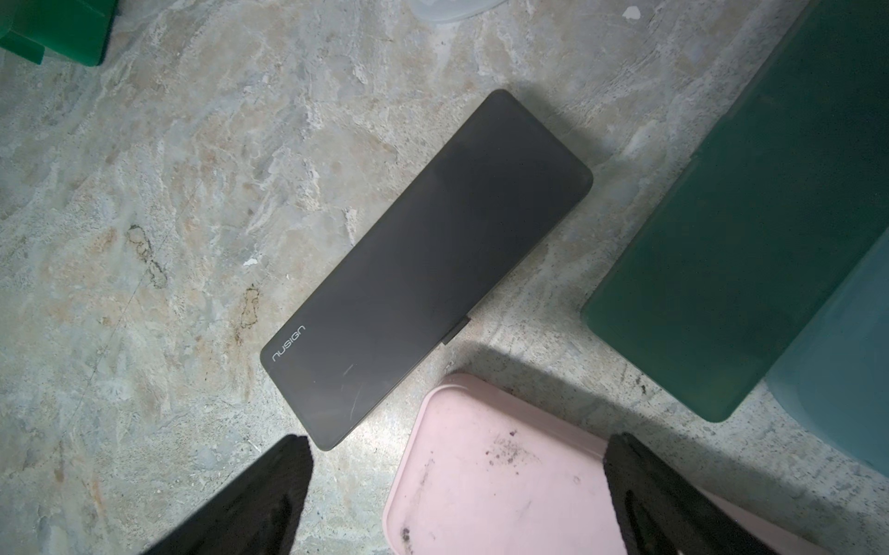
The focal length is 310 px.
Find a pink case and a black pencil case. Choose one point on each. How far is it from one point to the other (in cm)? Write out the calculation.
Pink case: pixel (505, 481), depth ≈ 14.4 cm
Black pencil case: pixel (428, 268), depth ≈ 16.5 cm
Difference across the image ≈ 9.9 cm
Depth difference = 16.5 - 14.4 = 2.1 cm
Total distance = √(difference across the image² + depth difference²) = √(9.9² + 2.1²) = 10.1 cm
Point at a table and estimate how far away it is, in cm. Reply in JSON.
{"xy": [144, 192], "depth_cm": 24.0}
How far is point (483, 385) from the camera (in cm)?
16.7
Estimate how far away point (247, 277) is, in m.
0.22
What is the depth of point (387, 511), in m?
0.16
